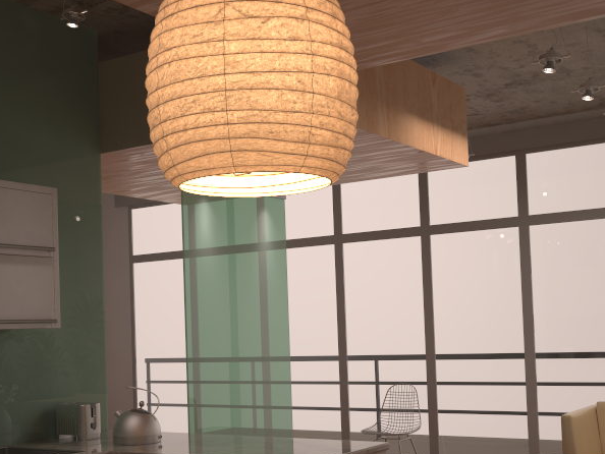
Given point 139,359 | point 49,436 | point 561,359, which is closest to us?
point 49,436

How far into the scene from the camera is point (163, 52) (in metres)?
1.65

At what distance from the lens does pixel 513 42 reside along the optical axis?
20.8ft

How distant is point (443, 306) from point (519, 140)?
5.82ft

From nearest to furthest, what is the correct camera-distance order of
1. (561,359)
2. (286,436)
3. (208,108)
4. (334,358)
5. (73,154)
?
(208,108) < (73,154) < (286,436) < (561,359) < (334,358)

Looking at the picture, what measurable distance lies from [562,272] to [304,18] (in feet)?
23.9

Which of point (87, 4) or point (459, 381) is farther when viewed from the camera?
point (459, 381)

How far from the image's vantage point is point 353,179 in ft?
22.9

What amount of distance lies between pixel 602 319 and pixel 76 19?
5.76 metres

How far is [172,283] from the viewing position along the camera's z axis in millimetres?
10972

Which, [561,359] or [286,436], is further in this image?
[561,359]

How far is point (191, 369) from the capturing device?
6.23 metres

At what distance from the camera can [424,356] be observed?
9.12m

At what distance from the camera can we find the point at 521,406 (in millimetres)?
8543

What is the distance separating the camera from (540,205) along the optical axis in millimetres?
8616

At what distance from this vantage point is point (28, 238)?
458 centimetres

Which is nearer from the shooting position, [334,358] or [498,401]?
[498,401]

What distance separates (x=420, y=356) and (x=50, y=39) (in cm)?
524

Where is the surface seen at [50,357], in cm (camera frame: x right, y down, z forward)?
(-146, 76, 511)

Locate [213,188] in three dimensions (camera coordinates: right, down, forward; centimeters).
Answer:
(-19, -8, 190)

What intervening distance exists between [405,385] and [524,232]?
1962 millimetres

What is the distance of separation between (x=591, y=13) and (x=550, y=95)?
12.9ft

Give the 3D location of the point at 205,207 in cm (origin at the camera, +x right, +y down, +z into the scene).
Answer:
(-71, -14, 653)
